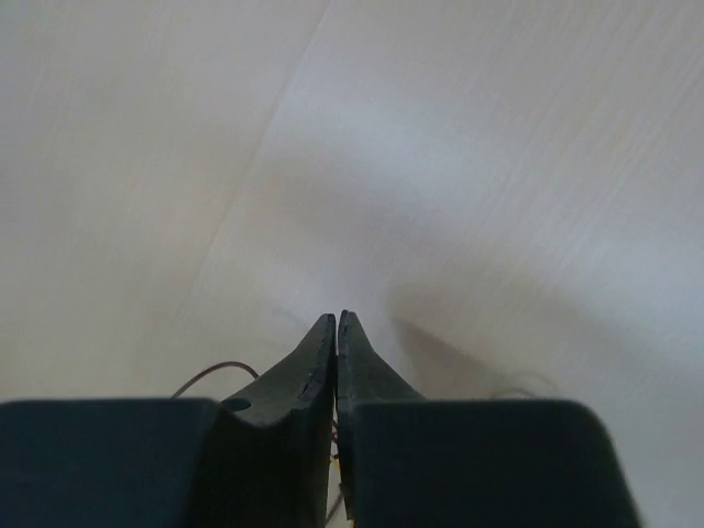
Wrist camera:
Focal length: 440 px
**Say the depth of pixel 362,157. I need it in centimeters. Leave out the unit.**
17.8

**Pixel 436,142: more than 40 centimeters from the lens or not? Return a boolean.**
false

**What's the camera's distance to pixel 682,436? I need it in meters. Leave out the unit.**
0.142

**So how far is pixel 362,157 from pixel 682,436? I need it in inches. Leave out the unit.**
5.9

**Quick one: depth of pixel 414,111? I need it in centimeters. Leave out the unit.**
17.0

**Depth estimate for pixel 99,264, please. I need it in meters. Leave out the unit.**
0.232

